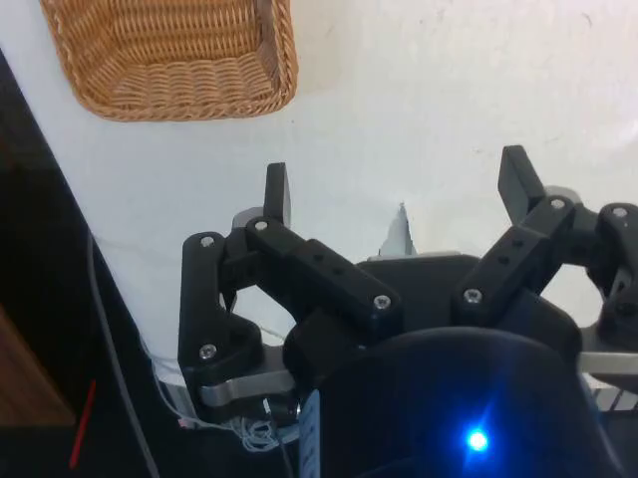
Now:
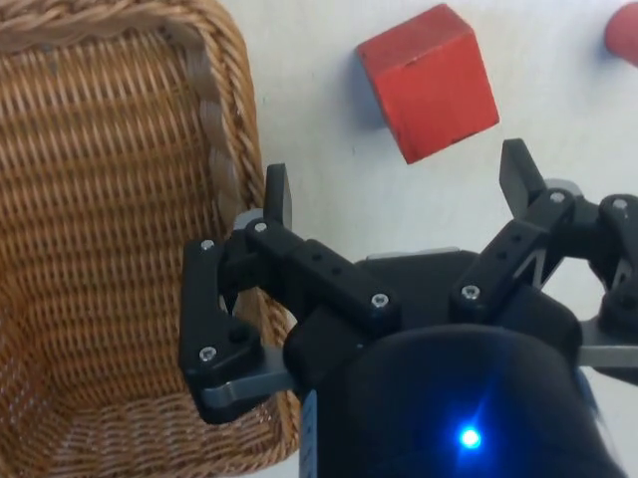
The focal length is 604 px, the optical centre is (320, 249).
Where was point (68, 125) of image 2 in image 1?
out of view
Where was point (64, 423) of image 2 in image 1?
[121, 69]
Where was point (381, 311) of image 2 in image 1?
moved
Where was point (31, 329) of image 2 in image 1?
out of view
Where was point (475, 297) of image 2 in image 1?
moved
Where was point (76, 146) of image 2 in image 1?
out of view
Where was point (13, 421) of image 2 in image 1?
[87, 52]
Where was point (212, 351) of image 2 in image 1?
moved
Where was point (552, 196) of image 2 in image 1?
moved
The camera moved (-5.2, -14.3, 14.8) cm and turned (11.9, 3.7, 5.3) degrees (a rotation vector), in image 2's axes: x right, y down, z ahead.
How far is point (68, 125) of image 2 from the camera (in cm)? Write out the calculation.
In image 1: out of view, so can't triangulate
Estimated depth: about 30.7 cm
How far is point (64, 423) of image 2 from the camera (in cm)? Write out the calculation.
In image 1: (121, 69)
Lens distortion: small
Without the rotation = (121, 69) rotated by (-11.9, -3.7, -5.3) degrees = (75, 217)
Shift in y = 217 - 423 = -206 px
Pixels from centre = 217 - 249 = -32 px
Depth = (focal length * move down - pixels from centre * move ahead) / shift = (604 * (-14.3) - (-32) * 14.8) / (-206) = (-8637.2 - (-473.6)) / (-206) = -8163.6 / (-206) = 39.6 cm
